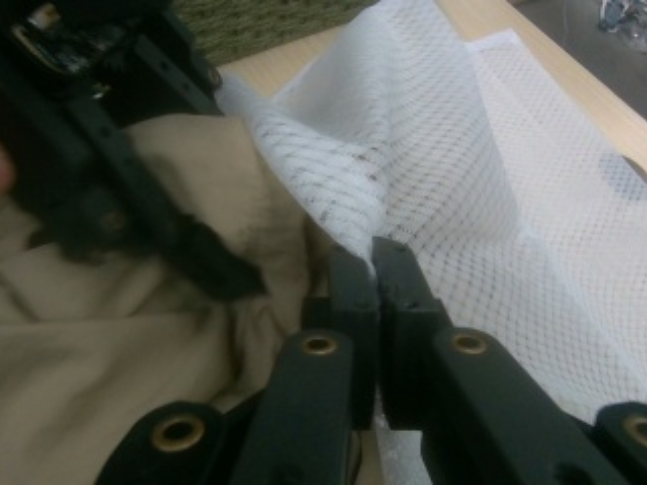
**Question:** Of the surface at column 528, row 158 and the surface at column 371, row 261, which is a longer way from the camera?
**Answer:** surface at column 528, row 158

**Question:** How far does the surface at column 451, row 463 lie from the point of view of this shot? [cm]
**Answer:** 6.3

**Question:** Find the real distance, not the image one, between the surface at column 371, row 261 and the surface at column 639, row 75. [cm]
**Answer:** 86.9

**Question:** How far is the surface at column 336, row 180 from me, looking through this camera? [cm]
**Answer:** 10.9

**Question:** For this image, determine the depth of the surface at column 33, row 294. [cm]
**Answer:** 14.7

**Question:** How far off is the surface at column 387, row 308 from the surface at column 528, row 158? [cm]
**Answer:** 29.9

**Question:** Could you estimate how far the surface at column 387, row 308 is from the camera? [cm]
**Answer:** 8.0

